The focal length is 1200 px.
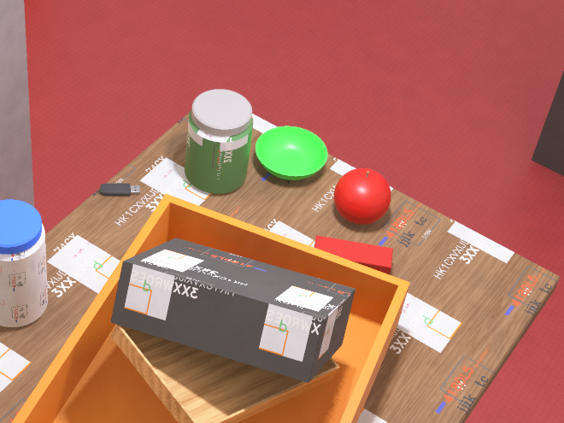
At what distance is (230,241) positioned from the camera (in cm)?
138.4

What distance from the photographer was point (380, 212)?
146.0 cm

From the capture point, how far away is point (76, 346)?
1.227 metres

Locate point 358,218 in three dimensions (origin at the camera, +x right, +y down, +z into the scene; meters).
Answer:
(0.093, 0.008, 1.459)

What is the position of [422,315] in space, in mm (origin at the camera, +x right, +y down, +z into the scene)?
(164, 122, 1401)

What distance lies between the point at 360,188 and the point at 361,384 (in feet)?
0.990

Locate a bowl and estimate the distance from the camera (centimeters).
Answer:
(290,152), 156.4 centimeters

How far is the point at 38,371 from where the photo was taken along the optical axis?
1285mm

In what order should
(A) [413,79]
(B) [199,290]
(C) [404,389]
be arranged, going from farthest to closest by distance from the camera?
(A) [413,79] > (C) [404,389] > (B) [199,290]

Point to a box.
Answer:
[233, 307]

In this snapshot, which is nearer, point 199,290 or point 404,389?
point 199,290

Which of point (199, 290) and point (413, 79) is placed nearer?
point (199, 290)

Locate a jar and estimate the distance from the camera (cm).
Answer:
(219, 141), 143.0 cm

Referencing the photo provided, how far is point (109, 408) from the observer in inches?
49.54

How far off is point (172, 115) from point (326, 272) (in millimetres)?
1434

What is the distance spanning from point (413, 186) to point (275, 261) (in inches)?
51.95

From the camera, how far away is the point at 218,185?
1483 millimetres

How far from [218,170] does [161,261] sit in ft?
0.920

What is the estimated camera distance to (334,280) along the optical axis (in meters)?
1.362

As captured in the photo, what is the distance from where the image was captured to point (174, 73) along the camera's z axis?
2834 mm
